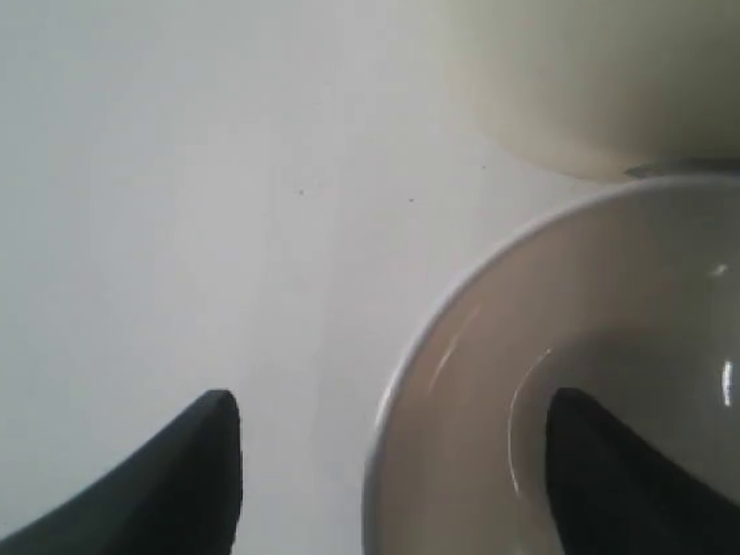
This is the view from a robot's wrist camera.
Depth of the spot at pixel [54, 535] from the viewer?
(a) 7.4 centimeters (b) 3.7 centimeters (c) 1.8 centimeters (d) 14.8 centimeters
(a)
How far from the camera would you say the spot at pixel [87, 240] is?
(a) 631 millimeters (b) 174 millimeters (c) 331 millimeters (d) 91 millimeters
(b)
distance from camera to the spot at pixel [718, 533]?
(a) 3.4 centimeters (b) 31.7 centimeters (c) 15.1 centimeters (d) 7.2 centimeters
(d)
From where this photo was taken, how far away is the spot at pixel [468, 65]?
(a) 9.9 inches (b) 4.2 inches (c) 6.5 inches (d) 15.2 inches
(c)
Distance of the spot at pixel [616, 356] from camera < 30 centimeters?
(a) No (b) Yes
(b)
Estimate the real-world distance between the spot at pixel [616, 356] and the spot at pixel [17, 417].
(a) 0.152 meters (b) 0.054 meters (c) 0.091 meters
(a)
